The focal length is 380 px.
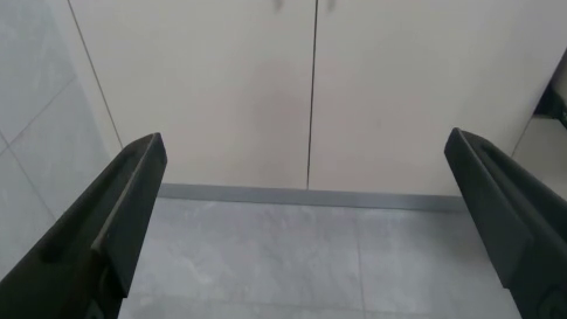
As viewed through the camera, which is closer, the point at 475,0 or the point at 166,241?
the point at 475,0

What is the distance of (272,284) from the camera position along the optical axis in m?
0.825

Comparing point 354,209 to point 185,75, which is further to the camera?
point 354,209

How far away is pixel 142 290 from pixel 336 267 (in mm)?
429

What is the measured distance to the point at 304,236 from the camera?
36.41 inches

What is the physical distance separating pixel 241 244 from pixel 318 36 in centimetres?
52.3

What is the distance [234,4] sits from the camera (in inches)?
23.21

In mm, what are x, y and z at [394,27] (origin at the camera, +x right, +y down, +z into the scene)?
(176, -210, 601)

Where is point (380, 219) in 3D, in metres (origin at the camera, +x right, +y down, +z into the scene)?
(0.245, 0.152, 0.961)

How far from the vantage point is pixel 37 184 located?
0.601m

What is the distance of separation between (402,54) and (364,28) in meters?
0.082

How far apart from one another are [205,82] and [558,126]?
665 mm

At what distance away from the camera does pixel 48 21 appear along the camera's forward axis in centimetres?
60.4

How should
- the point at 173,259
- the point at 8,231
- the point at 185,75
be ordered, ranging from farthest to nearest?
the point at 173,259 → the point at 185,75 → the point at 8,231

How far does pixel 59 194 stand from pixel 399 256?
717mm

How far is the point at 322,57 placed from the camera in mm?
644

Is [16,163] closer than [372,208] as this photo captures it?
Yes

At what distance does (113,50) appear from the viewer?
65.6 cm

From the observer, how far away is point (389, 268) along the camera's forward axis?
85.0 centimetres

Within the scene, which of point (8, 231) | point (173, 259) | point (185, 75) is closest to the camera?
point (8, 231)

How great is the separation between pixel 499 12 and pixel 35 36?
71.6 cm

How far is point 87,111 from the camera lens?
72.9cm

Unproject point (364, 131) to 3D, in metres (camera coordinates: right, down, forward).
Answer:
(0.158, -0.055, 0.748)
